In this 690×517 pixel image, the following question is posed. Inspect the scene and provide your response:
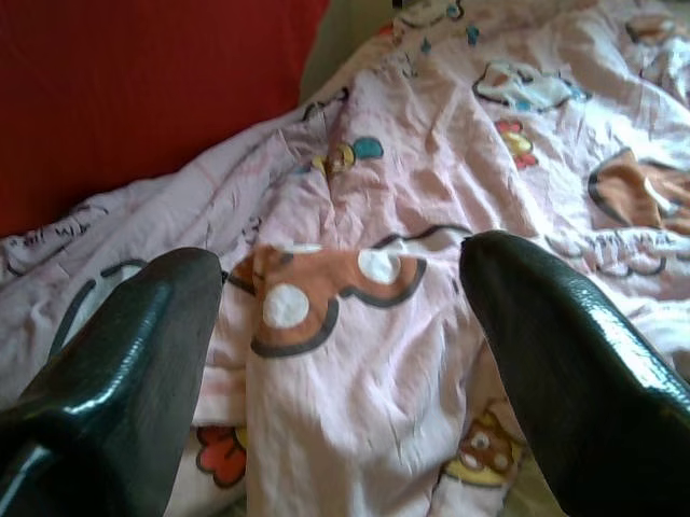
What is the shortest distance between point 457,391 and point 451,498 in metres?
0.075

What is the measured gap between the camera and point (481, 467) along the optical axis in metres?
0.325

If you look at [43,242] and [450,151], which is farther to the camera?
[450,151]

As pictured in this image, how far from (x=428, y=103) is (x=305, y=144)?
0.744ft

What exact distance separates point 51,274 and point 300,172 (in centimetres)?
31.7

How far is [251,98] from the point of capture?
2.038ft

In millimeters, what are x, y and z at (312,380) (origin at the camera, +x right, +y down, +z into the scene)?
(-22, 92, 319)

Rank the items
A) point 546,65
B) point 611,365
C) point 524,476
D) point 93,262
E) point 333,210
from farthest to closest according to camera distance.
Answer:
point 546,65
point 333,210
point 93,262
point 524,476
point 611,365

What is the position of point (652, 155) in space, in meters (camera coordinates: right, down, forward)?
(0.437, -0.143, 0.595)

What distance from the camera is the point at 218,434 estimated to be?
0.338 metres

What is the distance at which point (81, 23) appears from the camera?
1.174 ft

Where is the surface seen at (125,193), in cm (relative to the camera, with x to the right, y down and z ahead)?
(-25.2, -7.5, 50.0)

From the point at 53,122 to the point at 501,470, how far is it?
48.9 cm

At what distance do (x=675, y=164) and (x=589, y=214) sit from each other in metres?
0.180

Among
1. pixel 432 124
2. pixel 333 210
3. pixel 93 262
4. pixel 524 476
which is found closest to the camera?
pixel 524 476

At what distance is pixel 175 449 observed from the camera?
0.246 ft

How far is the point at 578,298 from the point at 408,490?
0.948 feet

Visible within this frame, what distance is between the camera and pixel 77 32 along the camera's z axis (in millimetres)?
360

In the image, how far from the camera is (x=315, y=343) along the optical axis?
0.338 meters

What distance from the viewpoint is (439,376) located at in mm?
335

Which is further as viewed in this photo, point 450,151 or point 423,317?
point 450,151

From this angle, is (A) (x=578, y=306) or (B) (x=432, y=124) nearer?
(A) (x=578, y=306)

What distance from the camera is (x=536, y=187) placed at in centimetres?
56.2
